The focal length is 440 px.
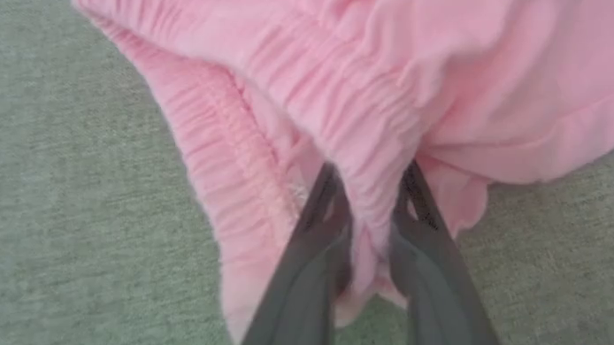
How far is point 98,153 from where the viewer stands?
13.3 cm

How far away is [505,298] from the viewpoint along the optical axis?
0.111 meters

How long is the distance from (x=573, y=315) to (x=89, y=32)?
0.545ft

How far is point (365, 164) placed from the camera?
0.084 m

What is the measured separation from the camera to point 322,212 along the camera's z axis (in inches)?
3.34

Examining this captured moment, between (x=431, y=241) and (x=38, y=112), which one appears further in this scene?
(x=38, y=112)

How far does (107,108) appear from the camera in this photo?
0.138 meters

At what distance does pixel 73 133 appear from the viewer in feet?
0.445

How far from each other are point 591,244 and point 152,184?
12.0 centimetres

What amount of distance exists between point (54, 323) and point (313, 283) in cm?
7.9

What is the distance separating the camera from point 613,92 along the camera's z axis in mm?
114

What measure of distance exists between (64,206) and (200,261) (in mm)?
40

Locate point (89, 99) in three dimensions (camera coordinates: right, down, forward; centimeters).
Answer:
(-6.4, -2.2, 13.9)

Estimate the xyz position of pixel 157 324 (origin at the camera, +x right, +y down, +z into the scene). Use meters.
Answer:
(-0.034, 0.035, 0.117)

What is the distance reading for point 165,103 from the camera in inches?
4.69

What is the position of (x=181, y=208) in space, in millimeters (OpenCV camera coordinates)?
(-32, 9, 124)

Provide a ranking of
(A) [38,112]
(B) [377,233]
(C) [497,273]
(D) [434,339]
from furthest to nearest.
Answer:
1. (A) [38,112]
2. (C) [497,273]
3. (B) [377,233]
4. (D) [434,339]

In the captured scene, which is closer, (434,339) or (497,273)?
(434,339)

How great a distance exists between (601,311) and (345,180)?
81 millimetres

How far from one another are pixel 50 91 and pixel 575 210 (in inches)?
6.19

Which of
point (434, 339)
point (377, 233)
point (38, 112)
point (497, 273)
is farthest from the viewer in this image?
point (38, 112)

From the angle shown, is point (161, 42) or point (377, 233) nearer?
point (377, 233)

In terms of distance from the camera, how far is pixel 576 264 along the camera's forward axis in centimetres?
11.2
